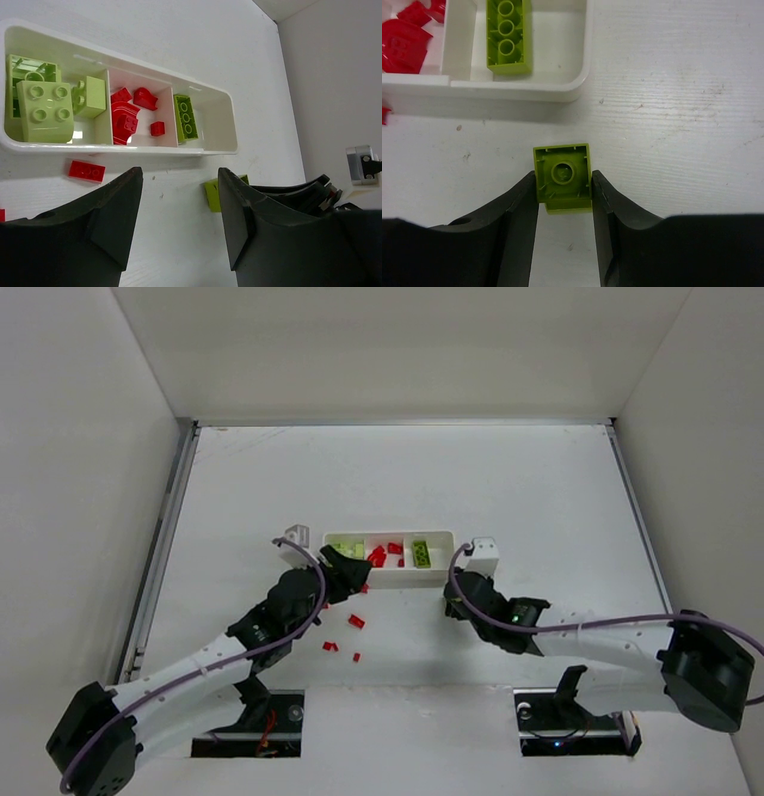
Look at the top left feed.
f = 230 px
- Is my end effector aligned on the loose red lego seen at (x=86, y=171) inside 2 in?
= no
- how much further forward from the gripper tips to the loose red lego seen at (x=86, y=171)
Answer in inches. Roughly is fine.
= 2
